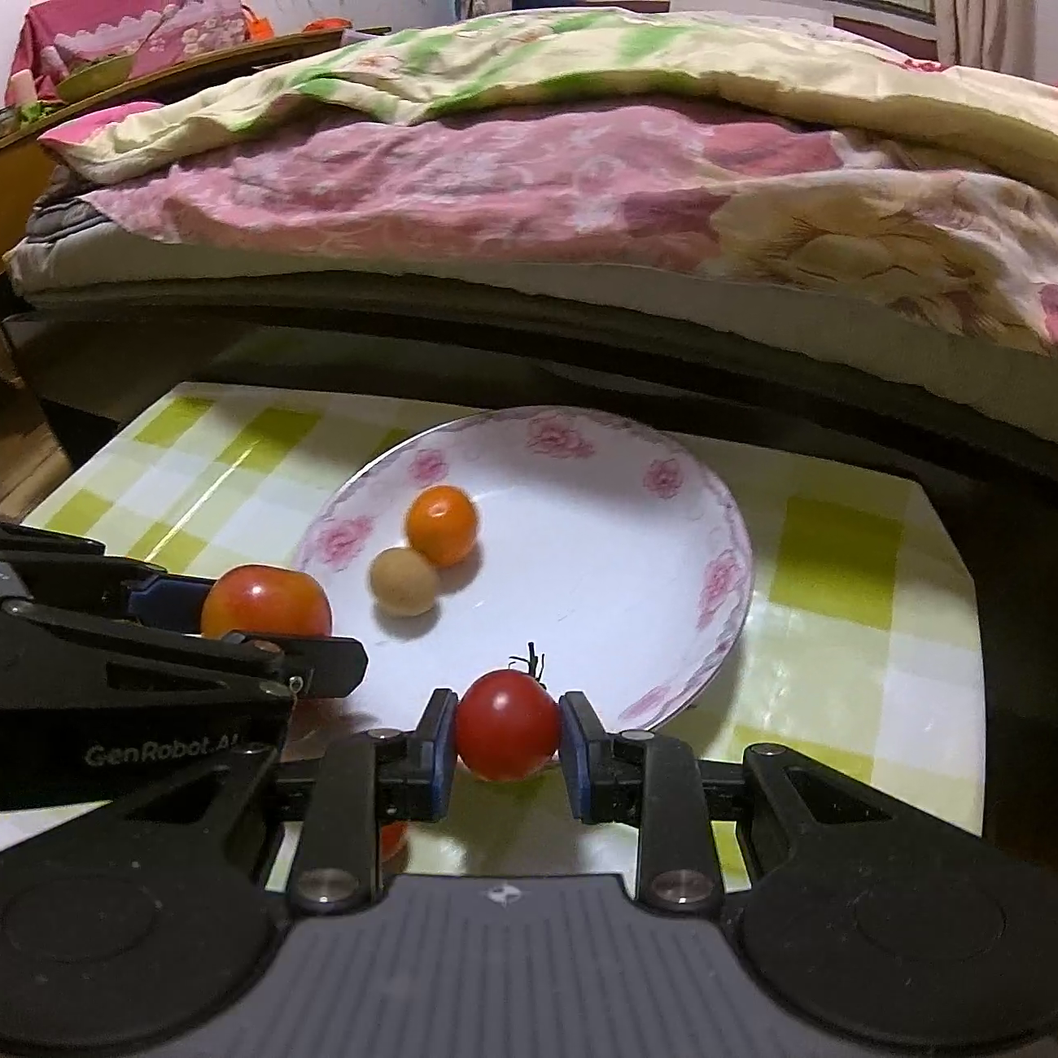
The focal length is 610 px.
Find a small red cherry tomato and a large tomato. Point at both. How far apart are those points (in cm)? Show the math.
Small red cherry tomato: at (508, 723), depth ≈ 13.6 cm
Large tomato: at (265, 603), depth ≈ 17.3 cm
Offset across the image ≈ 7.6 cm
Depth offset = 17.3 − 13.6 = 3.7 cm
Straight-line distance = √(offset across the image² + depth offset²) = √(7.6² + 3.7²) = 8.5 cm
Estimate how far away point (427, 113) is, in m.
0.282
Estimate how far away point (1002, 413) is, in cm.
19.1
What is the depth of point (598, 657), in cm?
23.0
